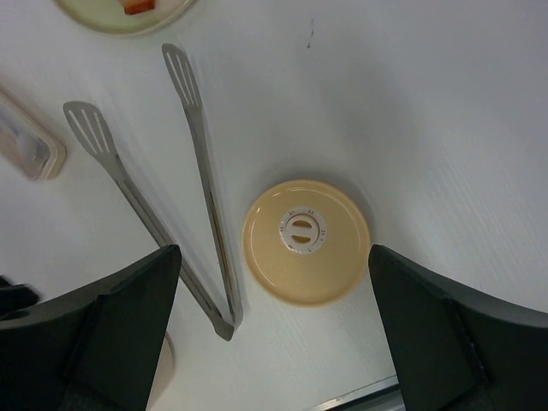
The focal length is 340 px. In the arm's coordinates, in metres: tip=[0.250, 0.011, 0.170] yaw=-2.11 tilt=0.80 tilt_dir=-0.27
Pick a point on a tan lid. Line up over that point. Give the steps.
Tan lid: at (306, 242)
Going straight down, the gripper lands at: (320, 214)
Offset right in the image ≈ -0.014 m
Offset up in the image ≈ -0.026 m
Image right, in the arm's axes = (cos(yaw), sin(yaw)) = (cos(-2.11), sin(-2.11)) = (-0.513, -0.858)
Image up, in the arm's axes = (-sin(yaw), cos(yaw)) = (0.858, -0.513)
Move = offset right × image right + offset up × image up = -0.014 × (-0.513, -0.858) + (-0.026) × (0.858, -0.513) = (-0.015, 0.025) m
Goal = tip + move = (0.250, 0.011) + (-0.015, 0.025) = (0.235, 0.036) m
Length of the move = √((-0.015)² + 0.025²) = 0.029 m
Lined up to begin with (within 0.02 m)? 0.029 ≥ 0.02, so no
